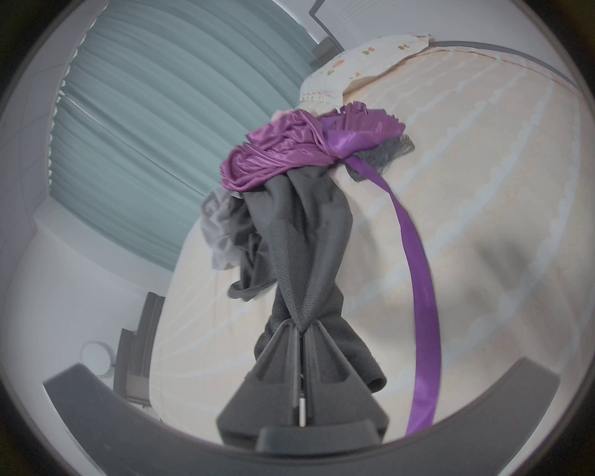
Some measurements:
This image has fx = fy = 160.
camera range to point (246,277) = 9 inches
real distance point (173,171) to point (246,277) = 65 inches
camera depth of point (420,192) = 5 inches
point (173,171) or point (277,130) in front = point (277,130)
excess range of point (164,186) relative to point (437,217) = 47 inches
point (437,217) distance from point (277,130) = 11 inches
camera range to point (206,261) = 20 inches
